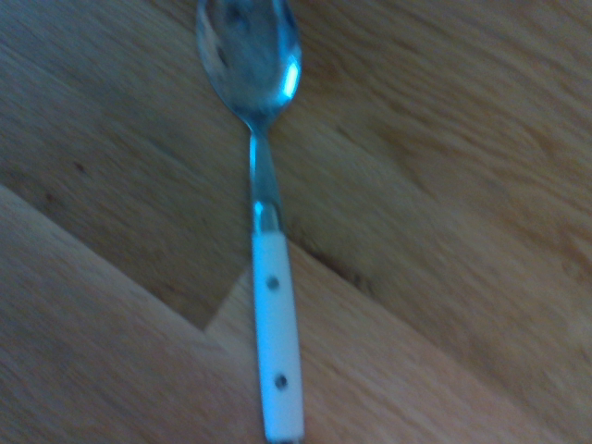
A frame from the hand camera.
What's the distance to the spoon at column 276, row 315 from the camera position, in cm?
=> 23 centimetres
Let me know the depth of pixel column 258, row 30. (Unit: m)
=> 0.25 metres
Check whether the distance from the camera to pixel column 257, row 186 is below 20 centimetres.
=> no
